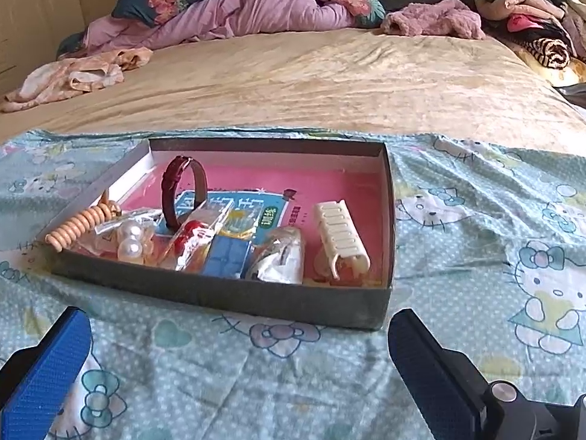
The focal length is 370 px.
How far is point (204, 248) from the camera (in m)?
0.285
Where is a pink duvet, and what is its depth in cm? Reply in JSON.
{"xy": [280, 2], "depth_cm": 134.7}
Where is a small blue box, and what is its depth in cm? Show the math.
Position in the image: (227, 253)
Opposite edges: (208, 252), (245, 263)
Span in the image = √((245 - 208)² + (263 - 252)²) = 39 px
Physical span ≈ 2.8 cm
Depth = focal length × physical span / span in the image = 370 × 2.8 / 39 = 26.6 cm
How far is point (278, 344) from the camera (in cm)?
23.3
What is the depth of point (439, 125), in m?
0.505
